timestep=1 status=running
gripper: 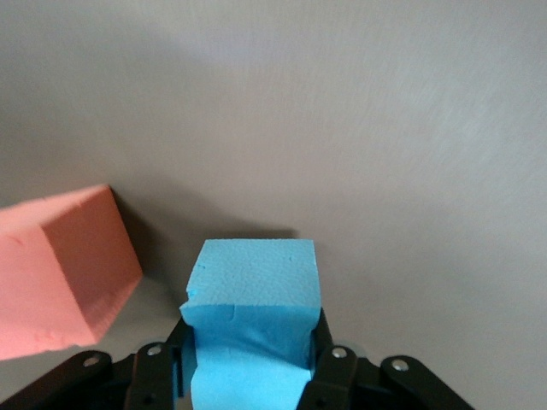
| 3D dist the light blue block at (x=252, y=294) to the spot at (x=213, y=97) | 9.9 cm |
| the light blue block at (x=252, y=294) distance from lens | 13.2 cm |
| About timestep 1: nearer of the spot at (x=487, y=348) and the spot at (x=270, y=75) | the spot at (x=270, y=75) |
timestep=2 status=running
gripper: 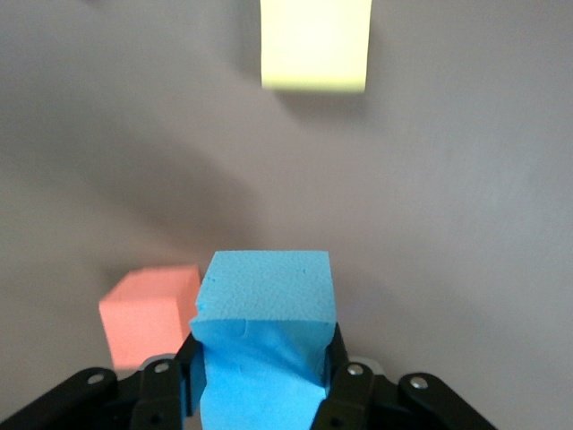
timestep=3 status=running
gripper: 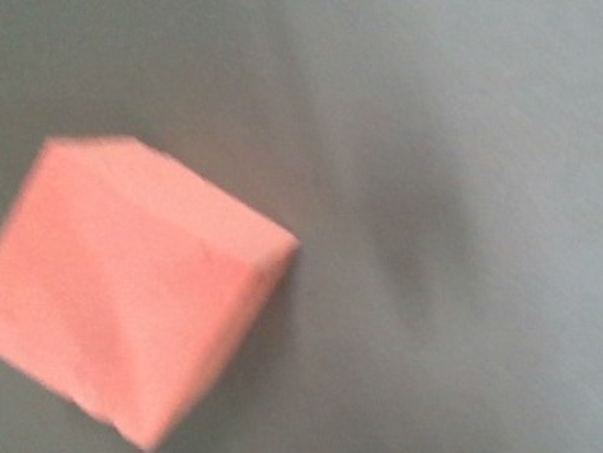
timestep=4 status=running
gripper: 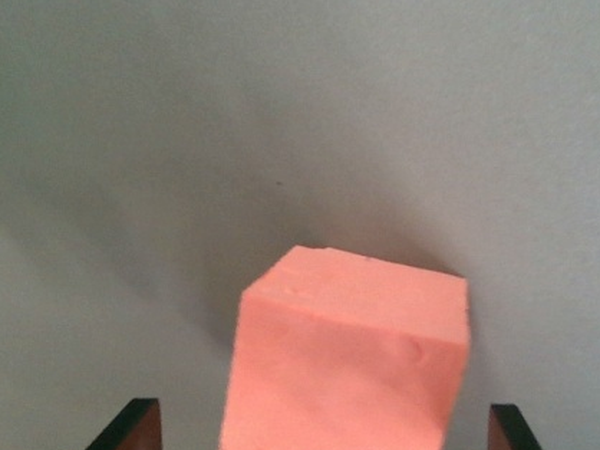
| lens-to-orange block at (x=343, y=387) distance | 14.9 cm |
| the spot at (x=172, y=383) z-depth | 23.5 cm |
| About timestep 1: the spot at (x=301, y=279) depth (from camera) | 14.1 cm |
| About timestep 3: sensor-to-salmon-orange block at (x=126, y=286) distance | 19.3 cm |
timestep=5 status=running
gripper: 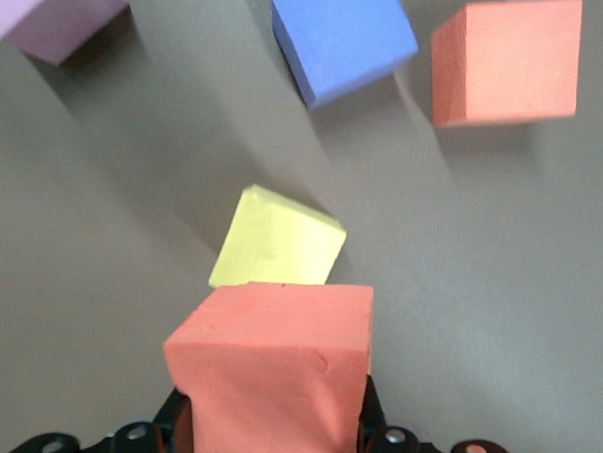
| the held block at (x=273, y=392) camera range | 12.3 cm |
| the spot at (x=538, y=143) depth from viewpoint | 30.5 cm |
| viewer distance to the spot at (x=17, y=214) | 30.5 cm |
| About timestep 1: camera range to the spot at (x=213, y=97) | 16.6 cm |
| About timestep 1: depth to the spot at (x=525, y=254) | 20.0 cm |
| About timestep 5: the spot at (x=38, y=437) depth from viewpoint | 10.6 cm |
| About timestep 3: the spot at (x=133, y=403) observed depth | 19.7 cm |
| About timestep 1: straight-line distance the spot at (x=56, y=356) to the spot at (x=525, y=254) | 31.0 cm |
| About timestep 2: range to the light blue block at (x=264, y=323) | 12.7 cm |
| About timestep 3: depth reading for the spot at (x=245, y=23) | 23.7 cm |
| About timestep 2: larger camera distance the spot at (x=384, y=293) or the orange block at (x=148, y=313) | the spot at (x=384, y=293) |
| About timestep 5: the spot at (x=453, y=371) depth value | 32.9 cm |
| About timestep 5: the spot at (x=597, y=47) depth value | 29.6 cm |
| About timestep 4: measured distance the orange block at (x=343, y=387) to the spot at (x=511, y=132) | 9.8 cm |
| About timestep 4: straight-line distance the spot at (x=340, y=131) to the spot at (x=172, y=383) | 12.5 cm |
